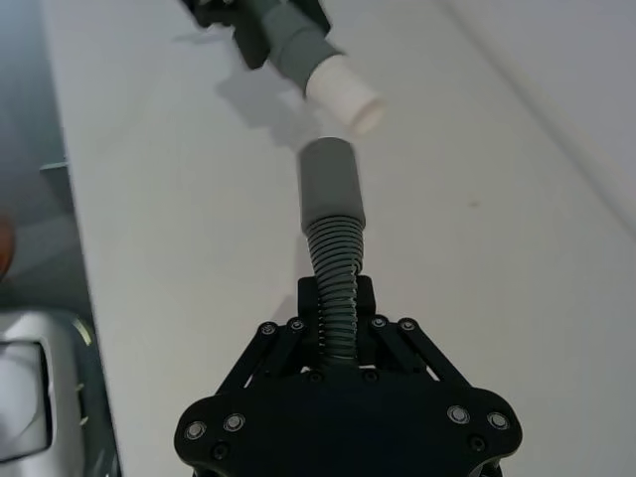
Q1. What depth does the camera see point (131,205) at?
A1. About 0.303 metres

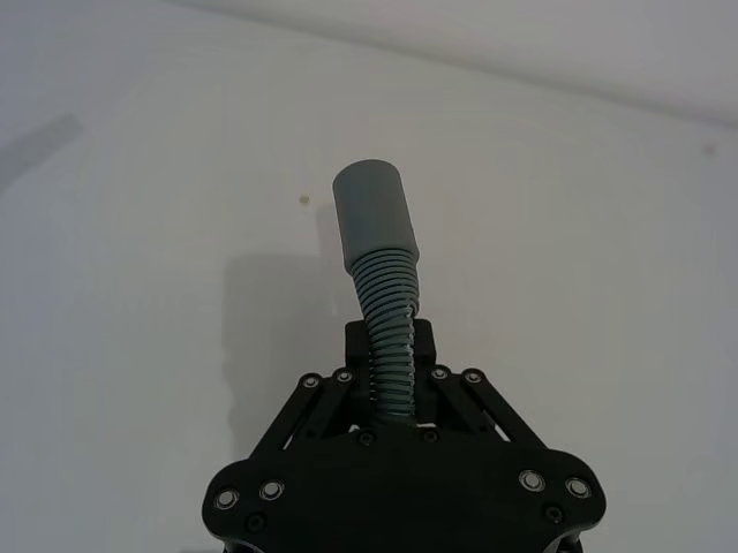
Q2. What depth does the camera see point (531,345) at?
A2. About 0.203 metres

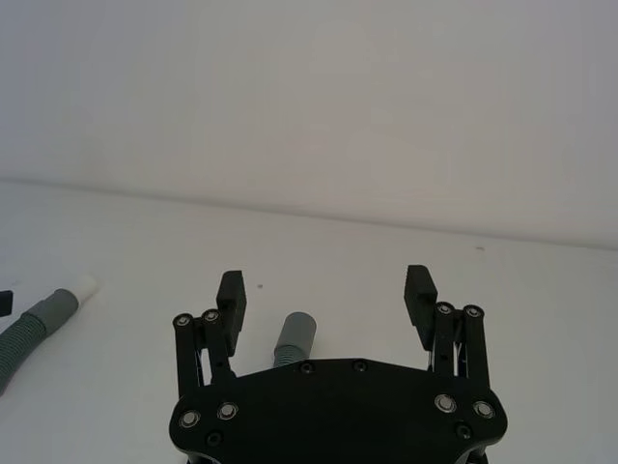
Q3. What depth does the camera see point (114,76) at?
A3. About 0.447 metres

